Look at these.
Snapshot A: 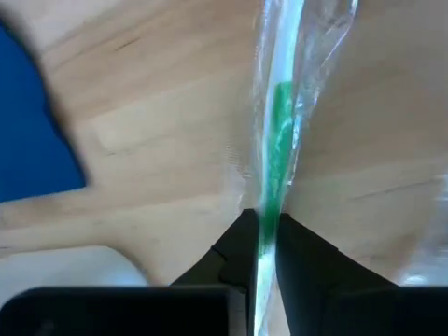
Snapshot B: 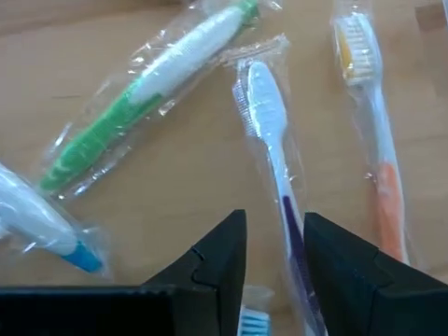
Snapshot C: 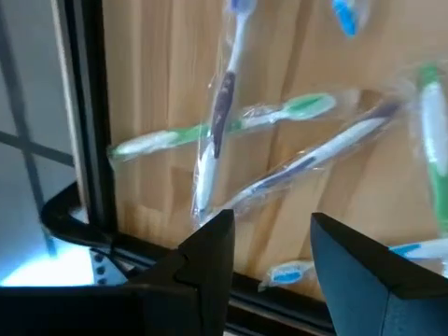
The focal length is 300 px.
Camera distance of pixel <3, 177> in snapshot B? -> Pixel <3, 177> in snapshot B has a depth from the camera of 137 mm.
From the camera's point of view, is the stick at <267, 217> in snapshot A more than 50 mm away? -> Yes
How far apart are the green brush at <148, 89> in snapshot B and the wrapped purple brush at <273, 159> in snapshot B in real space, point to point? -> The green brush at <148, 89> in snapshot B and the wrapped purple brush at <273, 159> in snapshot B sit about 63 mm from each other.
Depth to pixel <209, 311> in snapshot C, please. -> Pixel <209, 311> in snapshot C has a depth from the camera of 68 mm.
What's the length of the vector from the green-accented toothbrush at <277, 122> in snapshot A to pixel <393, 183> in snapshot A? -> Straight-line distance, the green-accented toothbrush at <277, 122> in snapshot A to pixel <393, 183> in snapshot A: 43 mm.
